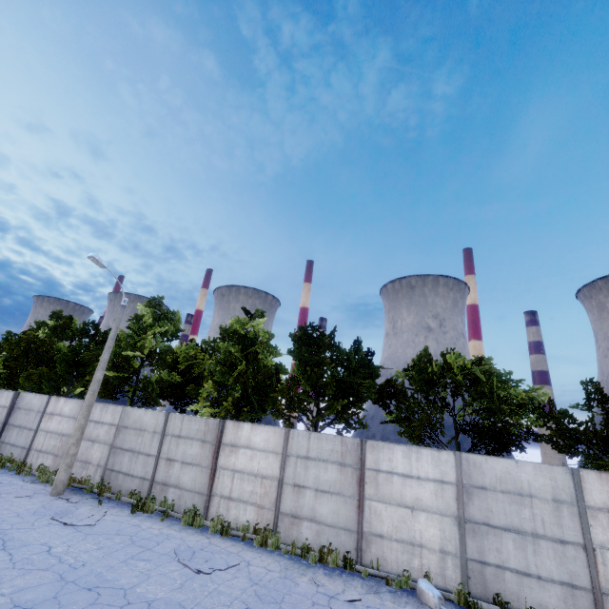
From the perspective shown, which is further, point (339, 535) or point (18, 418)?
point (18, 418)

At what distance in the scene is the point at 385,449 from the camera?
1060cm

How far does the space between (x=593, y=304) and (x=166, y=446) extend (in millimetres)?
98665

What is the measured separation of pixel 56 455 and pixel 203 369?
8.21 m

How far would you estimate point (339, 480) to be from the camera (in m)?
10.8

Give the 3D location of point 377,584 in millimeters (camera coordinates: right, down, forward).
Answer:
(2079, 8002, 8695)

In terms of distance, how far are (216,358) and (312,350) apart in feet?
19.7

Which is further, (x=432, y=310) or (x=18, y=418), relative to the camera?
(x=432, y=310)

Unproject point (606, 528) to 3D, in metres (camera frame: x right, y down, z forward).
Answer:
(8.05, 5.97, 8.12)

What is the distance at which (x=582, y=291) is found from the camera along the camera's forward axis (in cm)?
7744

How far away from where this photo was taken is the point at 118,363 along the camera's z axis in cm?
1972

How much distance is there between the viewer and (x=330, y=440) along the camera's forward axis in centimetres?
1140

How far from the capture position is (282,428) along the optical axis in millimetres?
12188

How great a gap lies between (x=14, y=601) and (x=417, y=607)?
908 centimetres

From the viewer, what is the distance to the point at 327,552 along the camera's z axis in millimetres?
9945

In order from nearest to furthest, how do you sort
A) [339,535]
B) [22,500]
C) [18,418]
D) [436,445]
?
1. [339,535]
2. [22,500]
3. [436,445]
4. [18,418]

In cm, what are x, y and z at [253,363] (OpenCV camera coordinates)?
(-285, 328, 1705)

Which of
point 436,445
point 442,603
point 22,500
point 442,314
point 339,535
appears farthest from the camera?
point 442,314

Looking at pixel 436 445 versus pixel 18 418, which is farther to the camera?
pixel 18 418

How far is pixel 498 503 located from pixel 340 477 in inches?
190

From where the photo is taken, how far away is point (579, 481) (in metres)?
8.61

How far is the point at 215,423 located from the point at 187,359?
7940 millimetres

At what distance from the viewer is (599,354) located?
7212 centimetres
